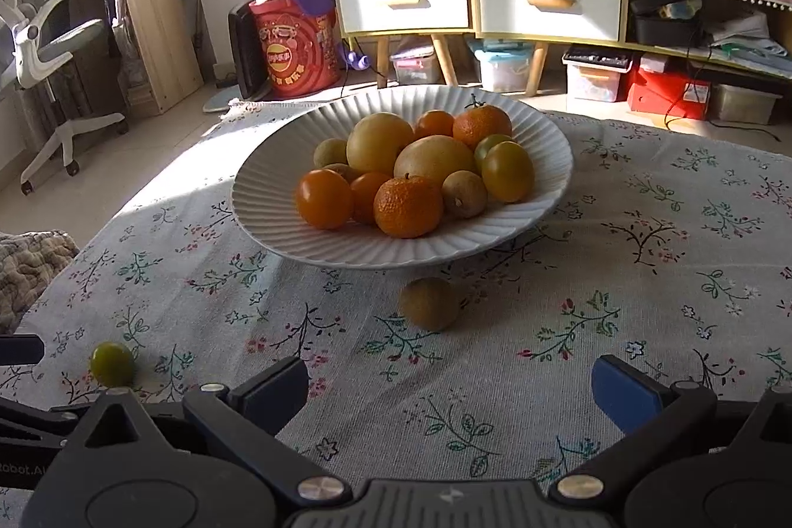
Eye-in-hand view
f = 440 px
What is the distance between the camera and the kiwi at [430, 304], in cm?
19.8 cm.
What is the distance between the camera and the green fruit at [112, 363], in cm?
17.4 cm.
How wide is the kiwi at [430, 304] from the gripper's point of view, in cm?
2.8 cm.
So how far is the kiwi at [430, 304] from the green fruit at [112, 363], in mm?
171 mm.
